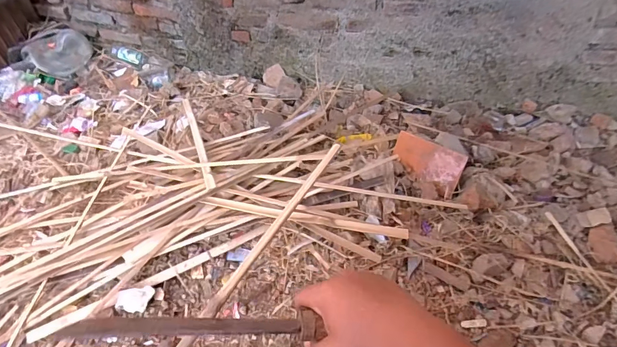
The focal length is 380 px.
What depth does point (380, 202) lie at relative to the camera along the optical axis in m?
0.96

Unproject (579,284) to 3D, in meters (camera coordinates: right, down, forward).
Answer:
(0.626, 0.255, 0.873)

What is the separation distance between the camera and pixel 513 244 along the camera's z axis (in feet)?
3.03

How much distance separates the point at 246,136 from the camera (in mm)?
1184

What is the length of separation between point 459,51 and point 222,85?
841 millimetres

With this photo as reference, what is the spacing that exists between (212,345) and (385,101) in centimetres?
93.9

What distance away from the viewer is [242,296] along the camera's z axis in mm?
881

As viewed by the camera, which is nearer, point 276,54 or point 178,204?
point 178,204

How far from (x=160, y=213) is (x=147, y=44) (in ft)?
2.87

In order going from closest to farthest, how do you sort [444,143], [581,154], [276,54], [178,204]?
1. [178,204]
2. [444,143]
3. [581,154]
4. [276,54]

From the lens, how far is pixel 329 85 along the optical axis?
140.4 centimetres

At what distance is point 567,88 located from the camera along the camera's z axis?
4.112ft

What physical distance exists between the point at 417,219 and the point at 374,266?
18.8 cm

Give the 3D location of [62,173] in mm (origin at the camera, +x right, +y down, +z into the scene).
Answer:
(-747, 1, 1148)

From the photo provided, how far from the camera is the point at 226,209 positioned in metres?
0.98

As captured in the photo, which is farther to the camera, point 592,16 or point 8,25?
point 8,25

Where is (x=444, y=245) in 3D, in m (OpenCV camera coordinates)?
(0.328, 0.174, 0.913)

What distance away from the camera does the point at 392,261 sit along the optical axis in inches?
35.77

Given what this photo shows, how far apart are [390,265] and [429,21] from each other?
794 mm

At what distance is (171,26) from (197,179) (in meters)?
0.76

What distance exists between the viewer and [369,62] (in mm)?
1345

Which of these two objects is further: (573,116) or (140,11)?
(140,11)

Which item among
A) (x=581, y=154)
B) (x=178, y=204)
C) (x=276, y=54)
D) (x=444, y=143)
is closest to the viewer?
(x=178, y=204)
